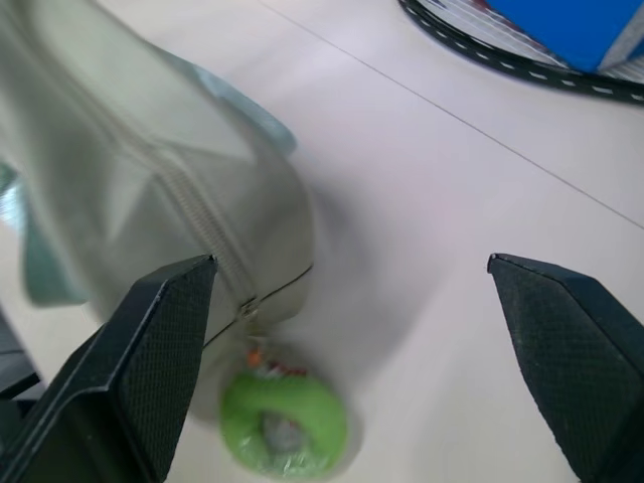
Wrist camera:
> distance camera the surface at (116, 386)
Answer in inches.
Depth: 2.2in.
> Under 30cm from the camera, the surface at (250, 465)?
yes
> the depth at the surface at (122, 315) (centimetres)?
Its depth is about 6.8cm.
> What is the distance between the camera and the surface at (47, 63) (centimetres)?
I'd say 16.1cm.
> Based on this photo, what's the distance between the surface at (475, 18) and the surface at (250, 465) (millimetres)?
It's about 489mm.
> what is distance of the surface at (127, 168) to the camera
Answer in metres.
It's roughly 0.136m from the lens.
